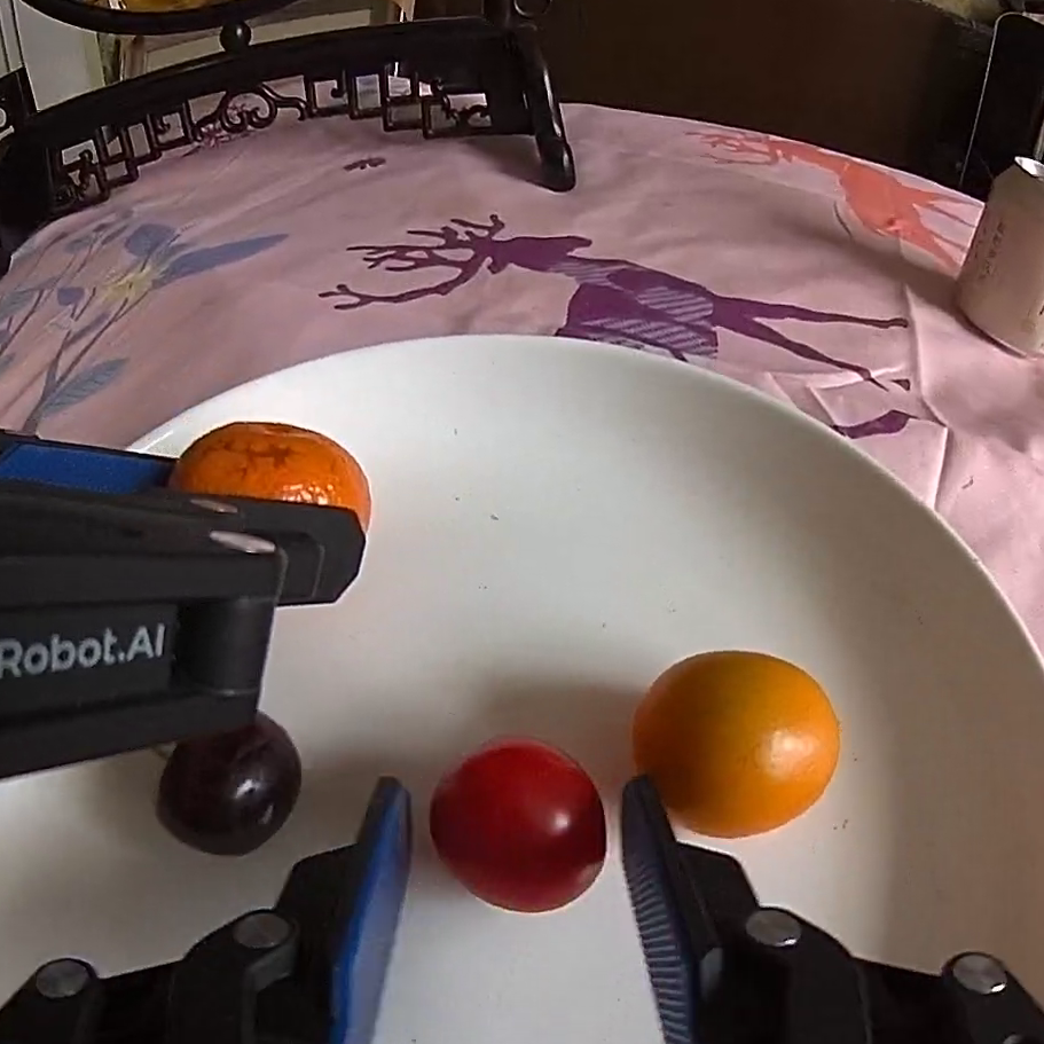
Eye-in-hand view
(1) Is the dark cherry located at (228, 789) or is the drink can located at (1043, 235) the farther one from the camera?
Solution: The drink can is further.
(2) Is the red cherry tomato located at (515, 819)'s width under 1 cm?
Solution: no
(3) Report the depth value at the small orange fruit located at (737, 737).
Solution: That's 11.6 cm.
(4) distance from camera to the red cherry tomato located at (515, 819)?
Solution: That's 11.1 cm.
